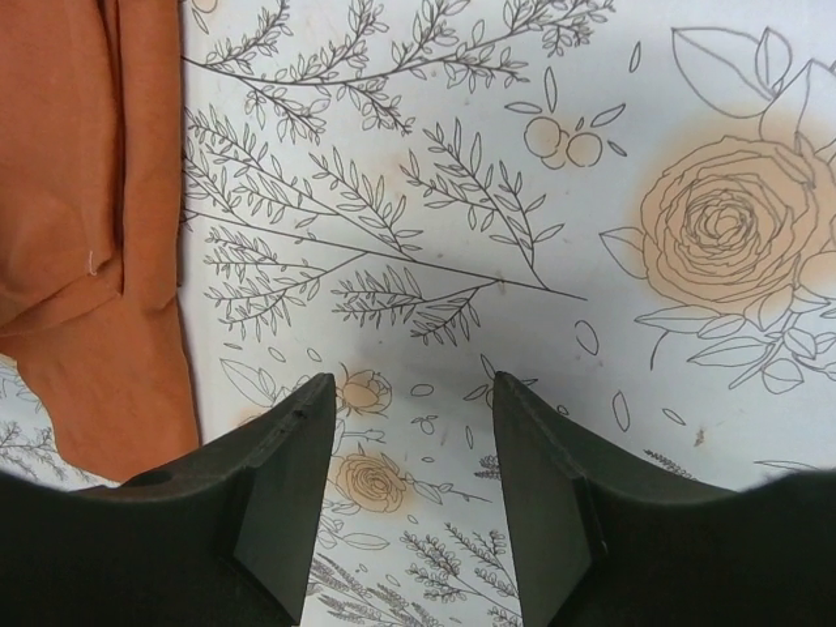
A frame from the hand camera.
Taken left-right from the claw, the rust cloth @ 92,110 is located 9.7 centimetres to the left.
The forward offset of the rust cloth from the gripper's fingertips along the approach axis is 6.4 centimetres.
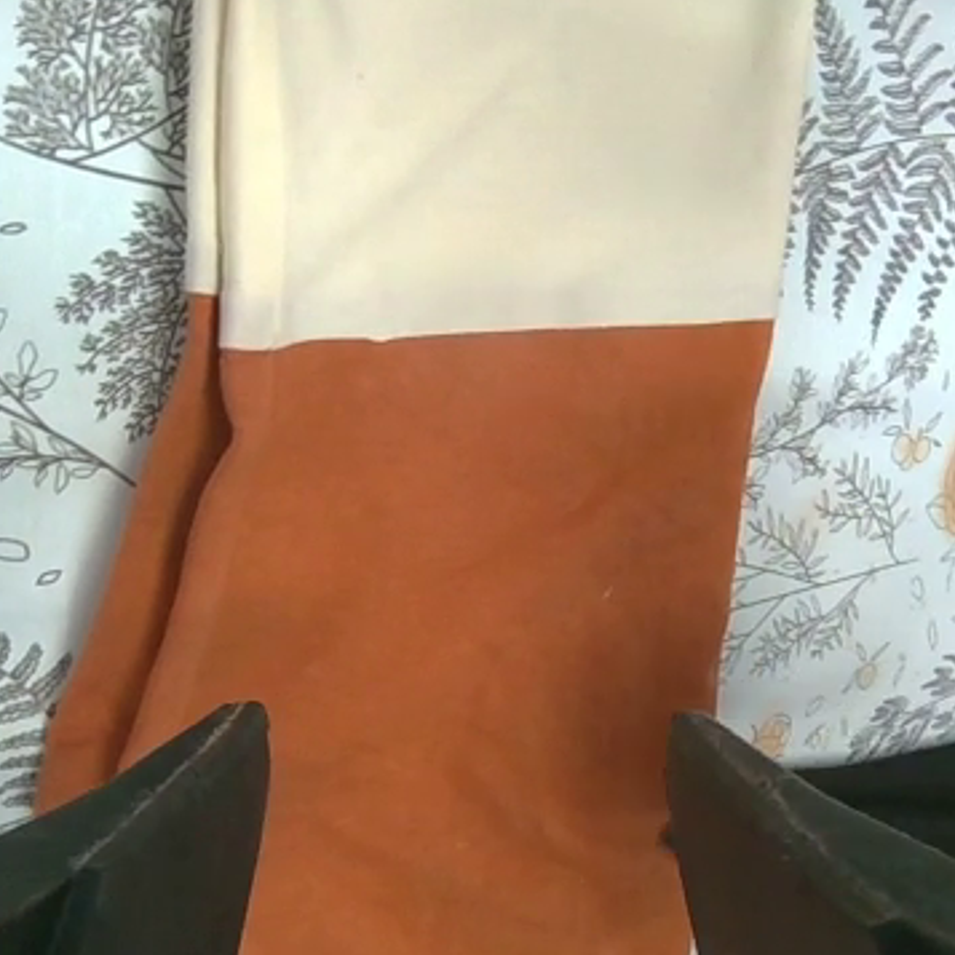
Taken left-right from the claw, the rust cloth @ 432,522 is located 0.8 centimetres to the left.
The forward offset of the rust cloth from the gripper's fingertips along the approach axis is 7.4 centimetres.
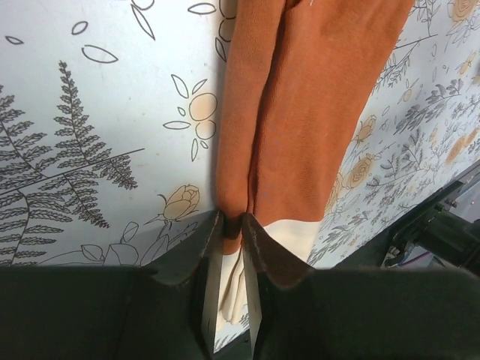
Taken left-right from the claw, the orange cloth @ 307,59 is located 3.2 centimetres to the right.
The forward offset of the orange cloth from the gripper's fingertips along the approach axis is 3.6 centimetres.
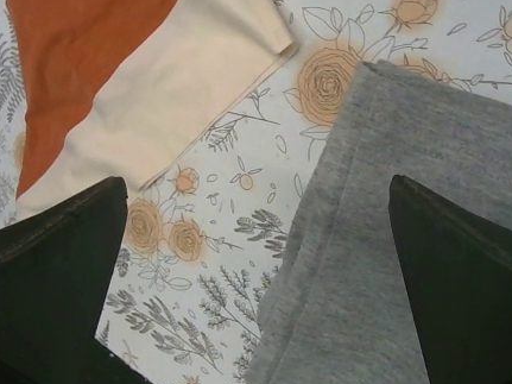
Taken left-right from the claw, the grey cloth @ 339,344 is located 3.6 centimetres to the right.
